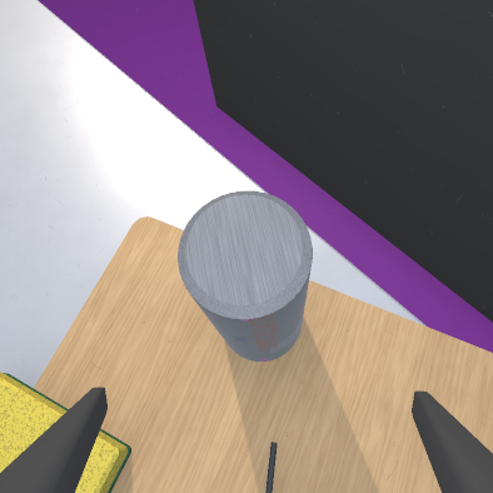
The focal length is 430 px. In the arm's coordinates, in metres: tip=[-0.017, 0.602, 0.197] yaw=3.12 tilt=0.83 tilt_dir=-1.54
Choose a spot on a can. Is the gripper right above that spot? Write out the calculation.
Can: pixel (249, 270)
Going straight down, the gripper lands at: (276, 414)
Offset right in the picture ≈ -0.007 m
Offset up in the picture ≈ 0.046 m
Picture right, in the arm's axes = (cos(yaw), sin(yaw)) = (cos(3.12), sin(3.12)) = (-1.000, 0.022)
Picture up, in the arm's axes = (-sin(yaw), cos(yaw)) = (-0.022, -1.000)
Move = offset right × picture right + offset up × picture up = -0.007 × (-1.000, 0.022) + 0.046 × (-0.022, -1.000) = (0.006, -0.046) m
New position = tip + move = (-0.017, 0.602) + (0.006, -0.046) = (-0.011, 0.556) m
Distance to move = √(0.006² + (-0.046)²) = 0.046 m
Lined up (within 0.02 m)? 0.046 ≥ 0.02, so no
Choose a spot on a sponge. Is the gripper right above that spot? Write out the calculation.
Sponge: pixel (1, 437)
Going straight down, the gripper lands at: (276, 414)
Offset right in the picture ≈ -0.151 m
Offset up in the picture ≈ -0.013 m
Picture right, in the arm's axes = (cos(yaw), sin(yaw)) = (cos(3.12), sin(3.12)) = (-1.000, 0.022)
Picture up, in the arm's axes = (-sin(yaw), cos(yaw)) = (-0.022, -1.000)
Move = offset right × picture right + offset up × picture up = -0.151 × (-1.000, 0.022) + (-0.013) × (-0.022, -1.000) = (0.151, 0.010) m
New position = tip + move = (-0.017, 0.602) + (0.151, 0.010) = (0.134, 0.612) m
Distance to move = √(0.151² + 0.010²) = 0.151 m
Lined up (within 0.02 m)? 0.151 ≥ 0.02, so no
